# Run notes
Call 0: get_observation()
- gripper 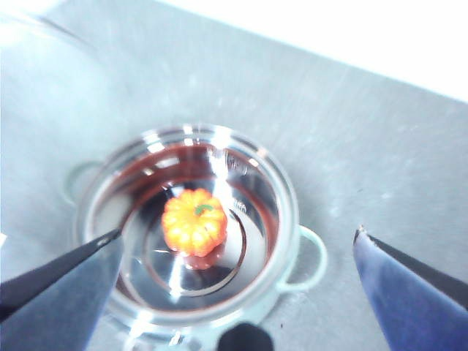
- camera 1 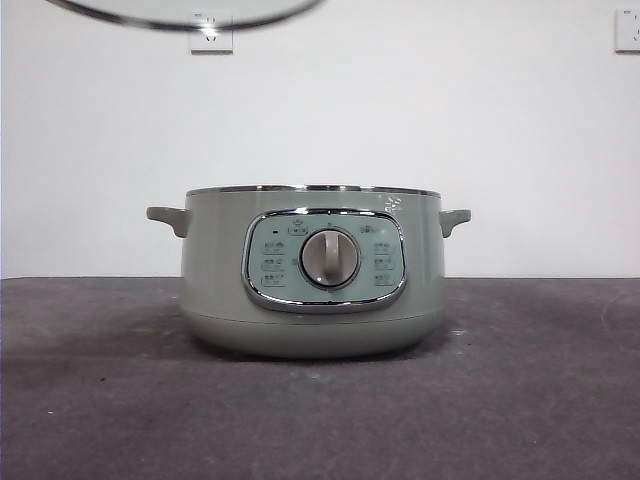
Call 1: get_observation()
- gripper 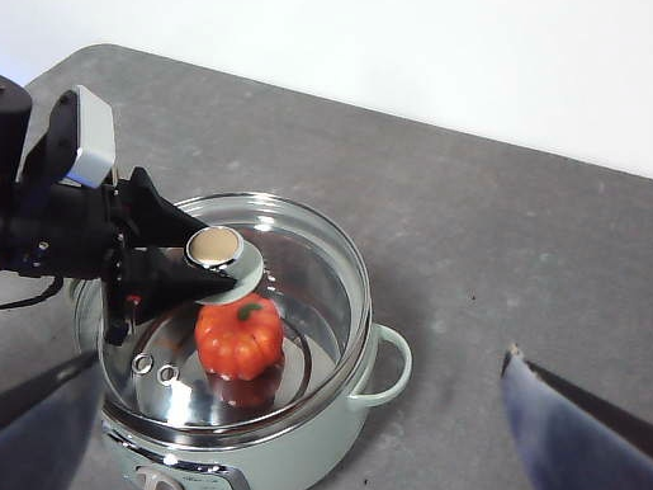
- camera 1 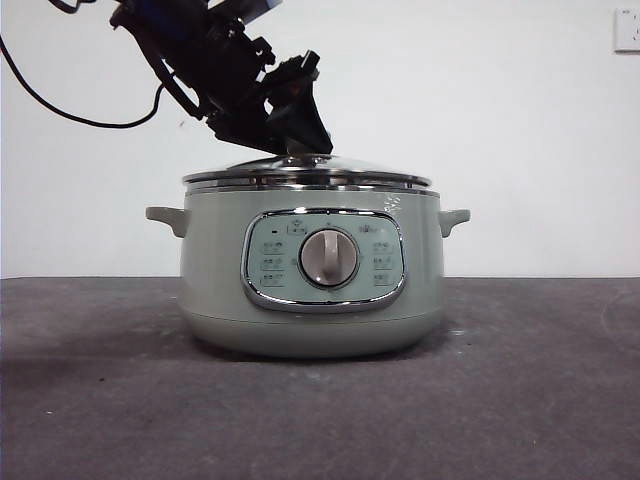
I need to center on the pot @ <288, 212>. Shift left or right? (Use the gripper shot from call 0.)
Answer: right
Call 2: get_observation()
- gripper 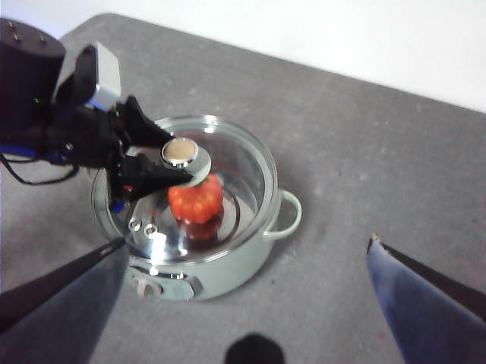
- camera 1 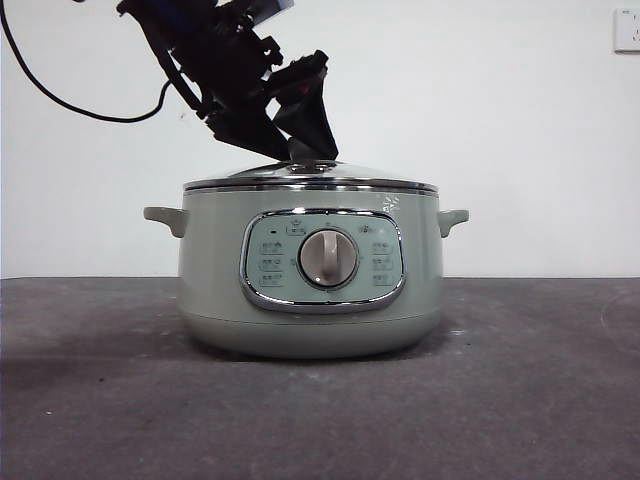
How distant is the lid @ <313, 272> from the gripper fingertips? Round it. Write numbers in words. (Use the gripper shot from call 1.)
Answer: forty centimetres
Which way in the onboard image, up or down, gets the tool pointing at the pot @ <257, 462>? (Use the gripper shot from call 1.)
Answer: down
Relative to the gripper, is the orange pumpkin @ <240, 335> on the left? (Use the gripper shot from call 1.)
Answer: yes
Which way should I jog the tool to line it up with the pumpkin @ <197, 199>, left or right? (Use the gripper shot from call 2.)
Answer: left
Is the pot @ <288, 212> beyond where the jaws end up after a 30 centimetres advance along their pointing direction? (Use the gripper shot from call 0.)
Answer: no
